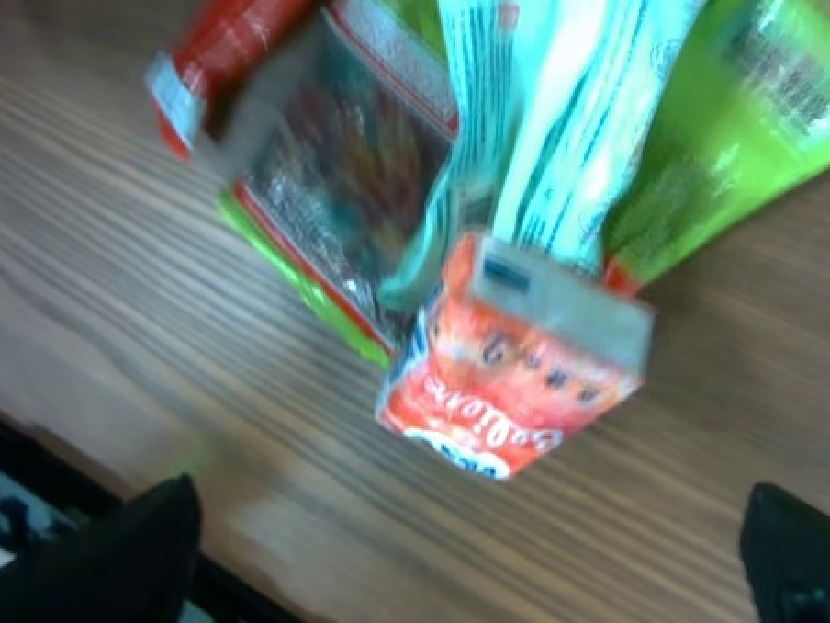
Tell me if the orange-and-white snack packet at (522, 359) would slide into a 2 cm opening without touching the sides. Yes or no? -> No
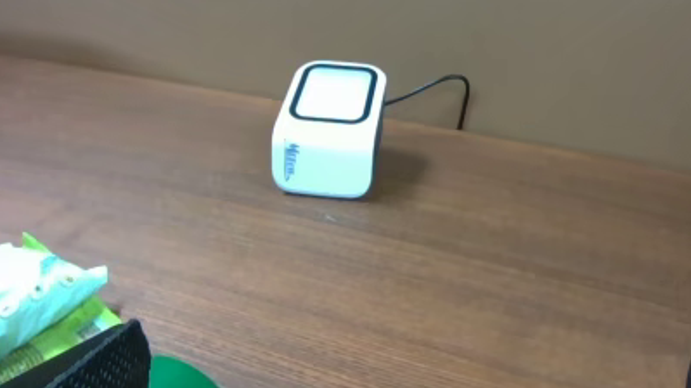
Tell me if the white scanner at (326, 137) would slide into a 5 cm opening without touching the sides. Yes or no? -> No
